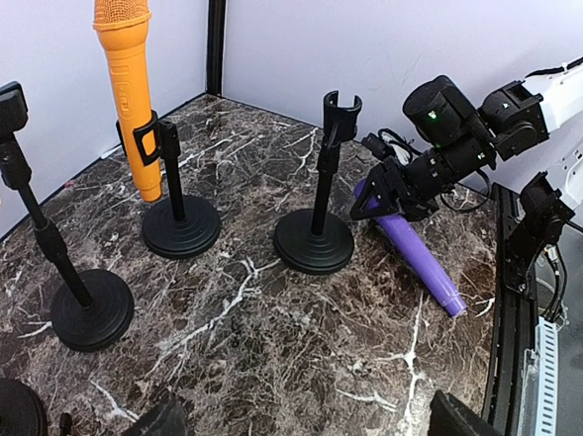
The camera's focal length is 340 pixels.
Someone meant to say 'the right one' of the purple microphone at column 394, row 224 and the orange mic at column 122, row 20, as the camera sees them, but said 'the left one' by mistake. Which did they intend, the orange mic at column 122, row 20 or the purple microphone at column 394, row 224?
The purple microphone
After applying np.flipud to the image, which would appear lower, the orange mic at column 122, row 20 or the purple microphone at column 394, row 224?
The orange mic
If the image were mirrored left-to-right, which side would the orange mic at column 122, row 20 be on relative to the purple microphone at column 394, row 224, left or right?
Right
